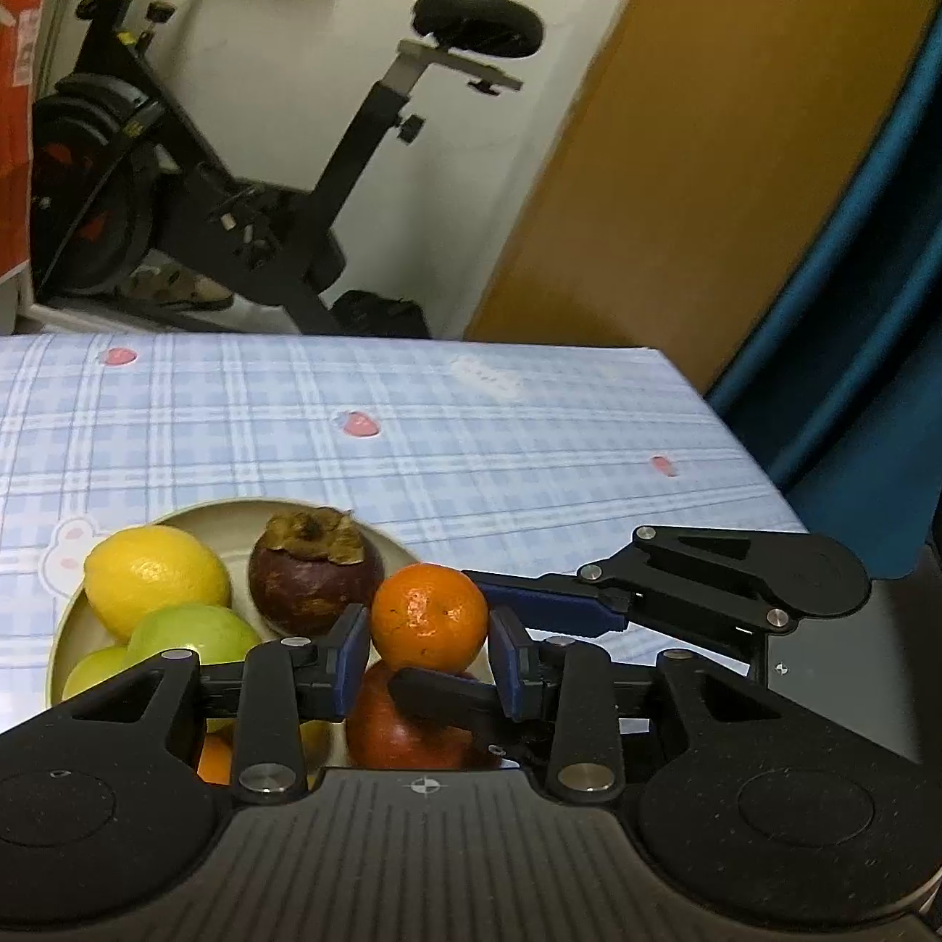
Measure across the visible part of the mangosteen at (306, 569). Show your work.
True span ≈ 4.9 cm
Edges: (254, 602), (363, 534)
Span in the image = √((363 - 254)² + (602 - 534)²) = 128 px
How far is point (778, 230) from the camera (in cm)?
45.8
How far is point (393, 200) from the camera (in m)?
1.02
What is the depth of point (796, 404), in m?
0.54
